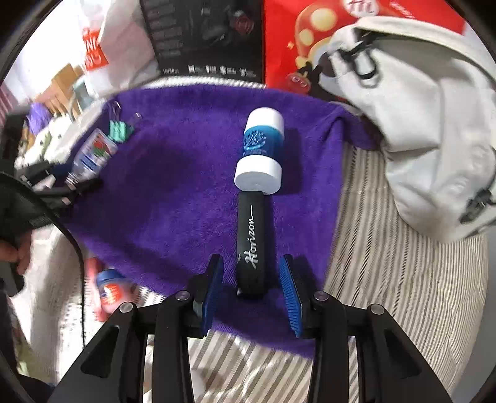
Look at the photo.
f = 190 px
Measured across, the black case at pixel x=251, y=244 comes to 2 cm.
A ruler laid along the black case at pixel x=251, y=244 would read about 8 cm.
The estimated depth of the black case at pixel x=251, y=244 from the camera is 13 cm.
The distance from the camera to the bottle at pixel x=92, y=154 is 17 cm.
